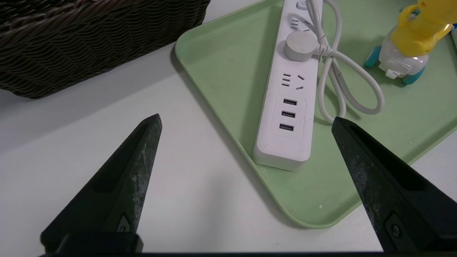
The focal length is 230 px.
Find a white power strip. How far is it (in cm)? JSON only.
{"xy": [286, 122], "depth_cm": 20.9}
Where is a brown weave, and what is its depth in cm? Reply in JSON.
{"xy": [69, 38], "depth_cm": 19.9}
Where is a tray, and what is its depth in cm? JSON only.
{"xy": [224, 49], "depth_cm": 29.0}
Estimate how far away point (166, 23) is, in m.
0.258
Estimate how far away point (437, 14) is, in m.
0.209
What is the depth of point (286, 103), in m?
0.218
